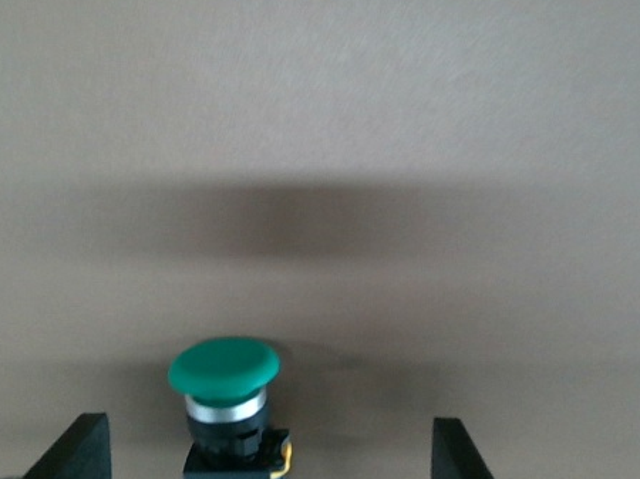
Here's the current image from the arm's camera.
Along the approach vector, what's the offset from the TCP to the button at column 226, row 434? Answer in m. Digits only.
0.024
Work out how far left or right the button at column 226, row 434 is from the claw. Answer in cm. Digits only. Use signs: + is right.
-1.8
